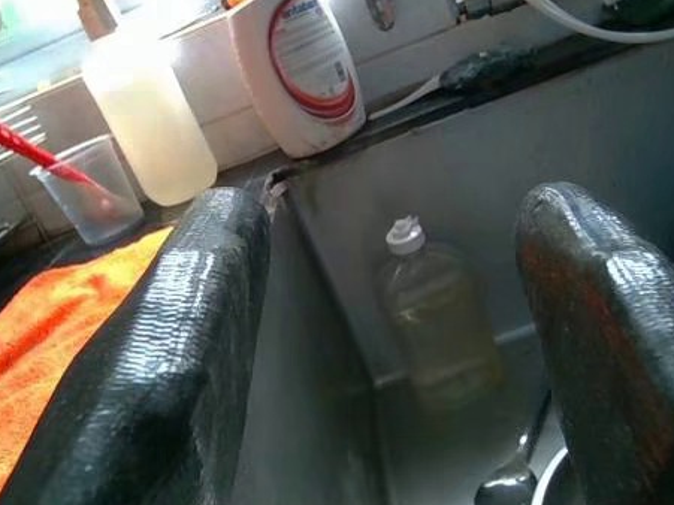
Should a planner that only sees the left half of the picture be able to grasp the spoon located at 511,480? no
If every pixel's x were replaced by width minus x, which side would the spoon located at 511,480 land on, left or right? left
